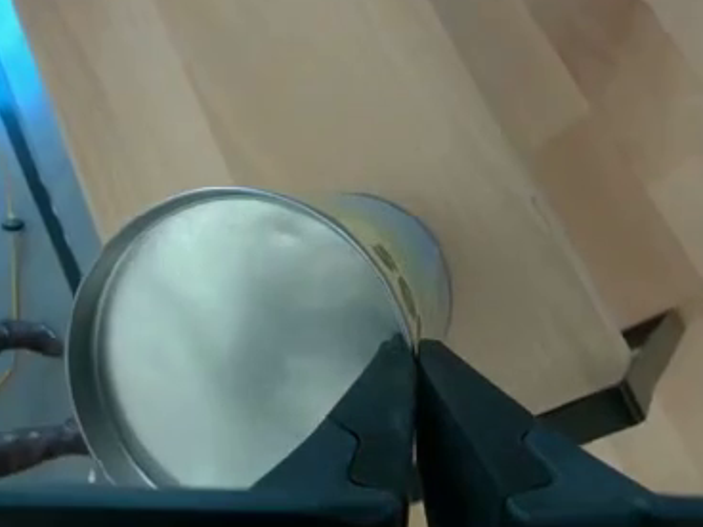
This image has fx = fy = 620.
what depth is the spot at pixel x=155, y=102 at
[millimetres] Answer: 285 millimetres.
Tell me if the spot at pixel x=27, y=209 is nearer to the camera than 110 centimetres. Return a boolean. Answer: False
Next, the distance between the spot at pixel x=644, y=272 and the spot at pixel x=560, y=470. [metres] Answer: 0.285 metres.
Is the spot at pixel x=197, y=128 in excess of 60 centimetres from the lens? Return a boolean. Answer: False
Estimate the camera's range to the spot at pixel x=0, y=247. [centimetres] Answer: 211.2 centimetres.
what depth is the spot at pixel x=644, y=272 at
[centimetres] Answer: 31.6 centimetres.
